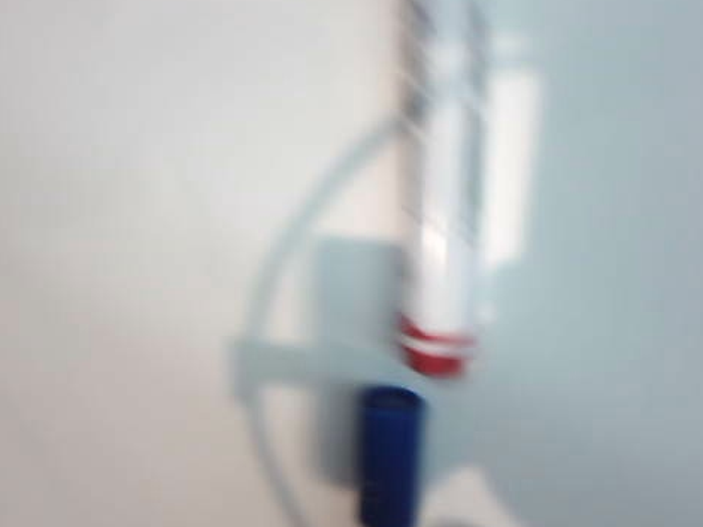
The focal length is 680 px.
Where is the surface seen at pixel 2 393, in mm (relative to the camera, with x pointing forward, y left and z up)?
(191, 99, -37)

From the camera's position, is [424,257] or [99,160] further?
[99,160]

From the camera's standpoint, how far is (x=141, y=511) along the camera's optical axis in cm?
18.8

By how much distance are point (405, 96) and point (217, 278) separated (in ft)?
0.205

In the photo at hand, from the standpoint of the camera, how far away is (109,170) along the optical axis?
0.522 ft

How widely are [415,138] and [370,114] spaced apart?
0.013m

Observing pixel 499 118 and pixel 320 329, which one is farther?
pixel 320 329

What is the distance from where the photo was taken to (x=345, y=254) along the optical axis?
5.85 inches

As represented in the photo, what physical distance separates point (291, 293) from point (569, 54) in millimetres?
76

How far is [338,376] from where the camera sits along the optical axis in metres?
0.159

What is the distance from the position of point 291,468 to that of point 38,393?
0.248ft

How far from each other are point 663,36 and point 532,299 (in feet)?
0.176

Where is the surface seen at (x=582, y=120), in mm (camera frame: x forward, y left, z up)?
(126, -42, 26)

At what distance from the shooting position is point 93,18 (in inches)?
5.79

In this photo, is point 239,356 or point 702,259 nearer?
point 702,259

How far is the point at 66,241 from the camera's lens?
0.169 m

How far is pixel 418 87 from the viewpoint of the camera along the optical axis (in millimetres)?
126

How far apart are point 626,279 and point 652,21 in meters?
0.047

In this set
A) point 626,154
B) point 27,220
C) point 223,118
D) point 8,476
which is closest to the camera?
point 626,154

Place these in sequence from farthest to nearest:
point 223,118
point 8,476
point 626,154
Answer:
point 8,476
point 223,118
point 626,154

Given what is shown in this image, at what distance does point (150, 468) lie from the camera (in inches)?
7.22

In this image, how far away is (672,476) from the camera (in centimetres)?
14.3

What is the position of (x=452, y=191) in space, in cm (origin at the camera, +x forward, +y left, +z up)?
(13.6, -2.0, 1.4)
